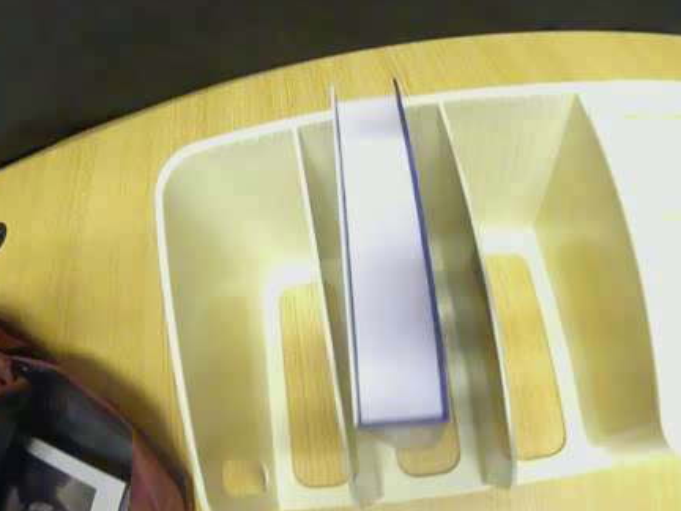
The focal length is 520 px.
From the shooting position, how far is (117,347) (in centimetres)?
43.9

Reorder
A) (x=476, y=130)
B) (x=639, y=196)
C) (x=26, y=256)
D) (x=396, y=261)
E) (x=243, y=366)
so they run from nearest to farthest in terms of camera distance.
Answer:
1. (x=396, y=261)
2. (x=639, y=196)
3. (x=476, y=130)
4. (x=243, y=366)
5. (x=26, y=256)

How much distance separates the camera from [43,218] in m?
0.542

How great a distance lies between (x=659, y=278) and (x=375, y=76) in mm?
438

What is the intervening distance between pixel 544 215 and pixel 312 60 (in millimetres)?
368

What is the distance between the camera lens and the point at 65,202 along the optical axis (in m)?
0.546

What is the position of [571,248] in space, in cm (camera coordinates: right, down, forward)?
(15.5, -1.1, 31.7)

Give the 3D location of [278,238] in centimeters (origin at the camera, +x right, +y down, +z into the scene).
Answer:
(-4.6, -1.5, 37.8)

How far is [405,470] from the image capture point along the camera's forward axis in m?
0.337

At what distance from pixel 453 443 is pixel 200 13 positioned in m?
0.482

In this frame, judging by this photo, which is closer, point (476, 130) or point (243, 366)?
point (476, 130)

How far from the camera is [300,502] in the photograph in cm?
34.1

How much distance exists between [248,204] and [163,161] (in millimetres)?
268

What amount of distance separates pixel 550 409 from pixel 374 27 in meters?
0.464

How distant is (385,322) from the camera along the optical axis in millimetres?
168

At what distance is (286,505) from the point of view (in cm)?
34.1

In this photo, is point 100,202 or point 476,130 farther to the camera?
point 100,202

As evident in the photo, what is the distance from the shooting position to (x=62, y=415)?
374mm

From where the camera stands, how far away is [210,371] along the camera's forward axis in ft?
0.976

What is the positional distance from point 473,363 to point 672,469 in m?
0.194

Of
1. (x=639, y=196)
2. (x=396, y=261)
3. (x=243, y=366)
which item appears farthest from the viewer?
(x=243, y=366)

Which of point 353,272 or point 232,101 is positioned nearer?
point 353,272

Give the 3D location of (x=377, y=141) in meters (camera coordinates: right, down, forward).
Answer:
(0.016, -0.055, 0.209)
